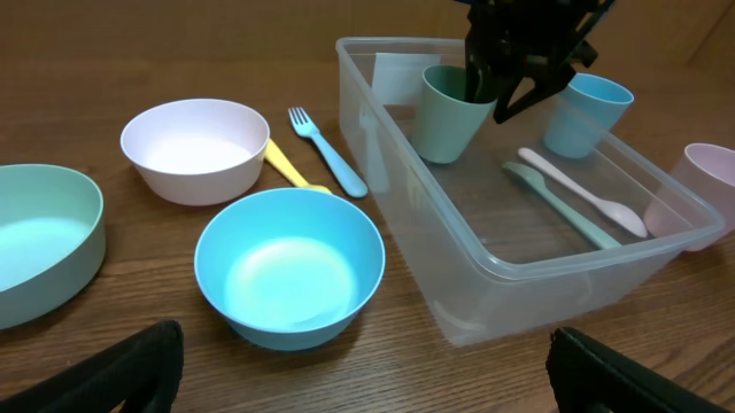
1. The pink cup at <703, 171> stays put; if you carried the teal spoon at <532, 177> there, would you move it right or left across the image?
right
2. With the white spoon at <618, 212> as the goal, is the required motion of the blue bowl at <289, 256> to the left or to the right in the image?
right
3. Which way in the image, up or down, should the robot move the pink cup to put it at the blue bowl at <289, 256>?
down
4. Would the gripper's fingertips stop short of the teal spoon at <532, 177> on a forward move of 500 mm? Yes or no?
no
5. For reaching the teal spoon at <532, 177>, does the blue bowl at <289, 256> go up or down in the picture?
up
